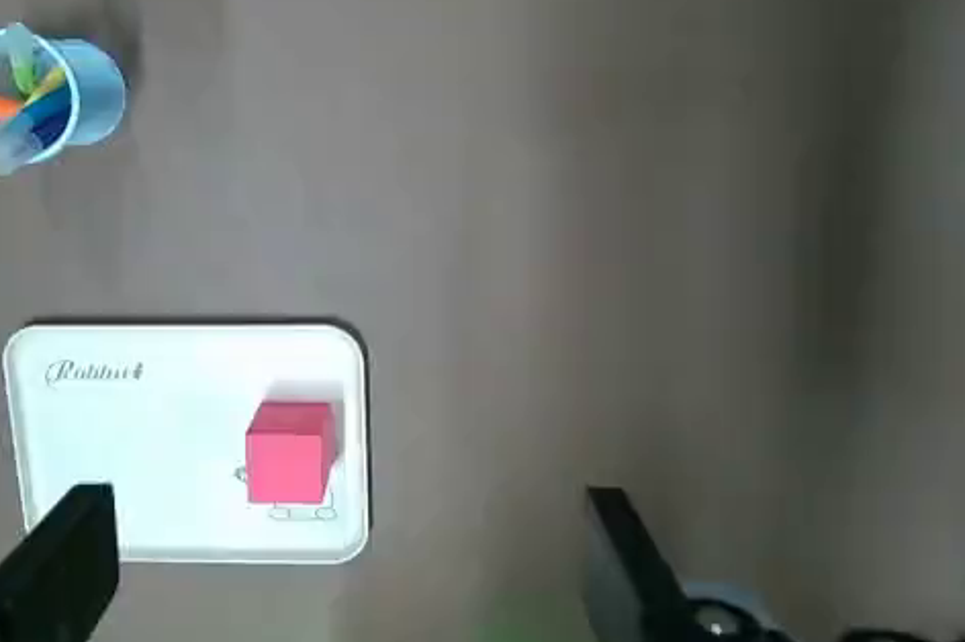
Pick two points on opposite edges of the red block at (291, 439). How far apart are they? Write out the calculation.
True size: about 8.0 cm
Edge pixels: (291, 403), (291, 503)
Size in pixels = 503 - 403 = 100 px
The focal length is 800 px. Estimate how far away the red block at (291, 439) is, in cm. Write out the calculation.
Distance = focal length * true size / size in pixels = 800 * 8.0 / 100 = 64.0 cm
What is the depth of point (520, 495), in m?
0.69
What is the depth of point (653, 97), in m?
0.61
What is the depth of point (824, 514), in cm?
67.8
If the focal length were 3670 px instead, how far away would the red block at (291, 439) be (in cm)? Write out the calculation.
Distance = focal length * true size / size in pixels = 3670 * 8.0 / 100 = 293.6 cm
